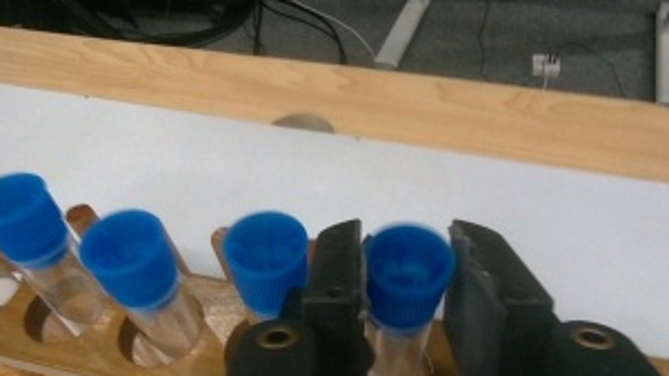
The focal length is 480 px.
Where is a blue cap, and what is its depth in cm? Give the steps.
Position in the image: (267, 239)
Edges: (249, 216), (288, 293)
Size in pixels = √((288 − 249)² + (293 − 216)²) = 86 px
True size ≈ 1.5 cm
Distance = focal length × true size / size in pixels = 480 × 1.5 / 86 = 8.4 cm
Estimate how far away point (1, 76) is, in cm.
39.9
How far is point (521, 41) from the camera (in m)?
1.425
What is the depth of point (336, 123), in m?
0.335
